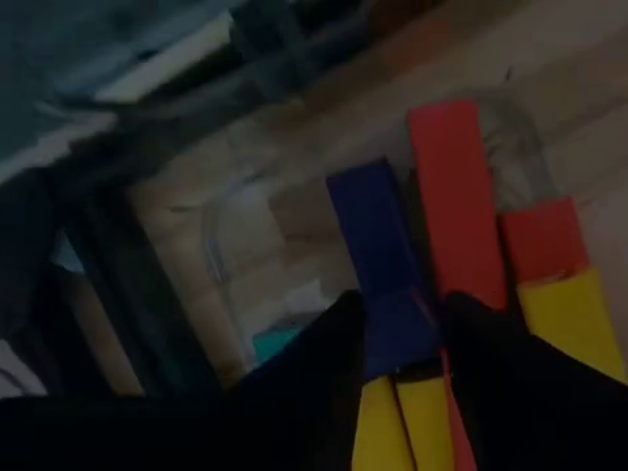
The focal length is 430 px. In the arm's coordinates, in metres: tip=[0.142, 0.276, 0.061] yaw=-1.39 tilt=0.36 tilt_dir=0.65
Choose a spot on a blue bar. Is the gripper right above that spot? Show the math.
Blue bar: pixel (378, 249)
Going straight down, the gripper lands at: (418, 292)
Gap right in the picture ≈ -0.016 m
Gap up in the picture ≈ 0.014 m
Picture right, in the arm's axes = (cos(yaw), sin(yaw)) = (cos(-1.39), sin(-1.39)) = (0.180, -0.984)
Picture up, in the arm's axes = (-sin(yaw), cos(yaw)) = (0.984, 0.180)
Move = gap right × picture right + gap up × picture up = -0.016 × (0.180, -0.984) + 0.014 × (0.984, 0.180) = (0.011, 0.018) m
Goal = tip + move = (0.142, 0.276) + (0.011, 0.018) = (0.153, 0.294) m
Distance to move = √(0.011² + 0.018²) = 0.021 m
Lined up (within 0.02 m)? 0.021 ≥ 0.02, so no
